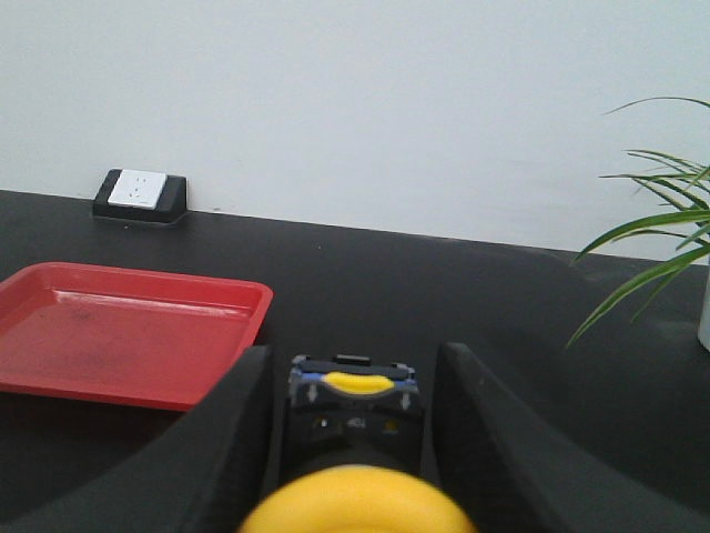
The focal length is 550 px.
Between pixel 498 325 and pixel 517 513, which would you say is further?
pixel 498 325

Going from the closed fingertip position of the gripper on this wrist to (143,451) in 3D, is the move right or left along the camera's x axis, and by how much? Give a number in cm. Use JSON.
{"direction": "left", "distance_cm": 2.9}

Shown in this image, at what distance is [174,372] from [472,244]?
2.124ft

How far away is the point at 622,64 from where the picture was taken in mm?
952

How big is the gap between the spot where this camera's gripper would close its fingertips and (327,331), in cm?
59.2

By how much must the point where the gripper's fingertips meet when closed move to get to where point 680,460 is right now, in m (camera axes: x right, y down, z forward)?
(0.317, 0.175, 0.421)

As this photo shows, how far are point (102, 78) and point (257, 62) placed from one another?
291 mm

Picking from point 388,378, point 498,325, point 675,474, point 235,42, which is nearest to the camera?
point 388,378

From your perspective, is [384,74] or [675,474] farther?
[384,74]

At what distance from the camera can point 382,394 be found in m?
0.10

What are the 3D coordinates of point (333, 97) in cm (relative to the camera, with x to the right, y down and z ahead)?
(-4.0, -27.8, 99.9)

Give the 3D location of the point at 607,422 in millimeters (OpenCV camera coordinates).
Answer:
(267, 183, 587)

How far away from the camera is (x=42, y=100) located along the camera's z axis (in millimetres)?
1040

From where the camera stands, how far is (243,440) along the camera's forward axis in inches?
3.47

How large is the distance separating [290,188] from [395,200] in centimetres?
20.7

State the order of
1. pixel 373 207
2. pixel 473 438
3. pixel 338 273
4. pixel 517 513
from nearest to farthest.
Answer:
pixel 517 513 < pixel 473 438 < pixel 338 273 < pixel 373 207

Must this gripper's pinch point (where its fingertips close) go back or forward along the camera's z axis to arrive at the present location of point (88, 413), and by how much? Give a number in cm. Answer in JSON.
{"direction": "forward", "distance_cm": 40.6}

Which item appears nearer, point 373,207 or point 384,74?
point 384,74

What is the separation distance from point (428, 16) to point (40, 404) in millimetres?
798

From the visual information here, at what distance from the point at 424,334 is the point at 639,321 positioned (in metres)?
0.34

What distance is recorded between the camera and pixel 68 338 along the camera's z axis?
635 millimetres

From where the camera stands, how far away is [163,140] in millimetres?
1054

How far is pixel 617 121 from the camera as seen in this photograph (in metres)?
0.99

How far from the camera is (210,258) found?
2.922 ft

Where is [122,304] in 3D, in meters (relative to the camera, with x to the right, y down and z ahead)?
(-0.302, 0.071, 0.719)

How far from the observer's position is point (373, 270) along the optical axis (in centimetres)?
90.3

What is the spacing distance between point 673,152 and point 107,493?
1121 mm
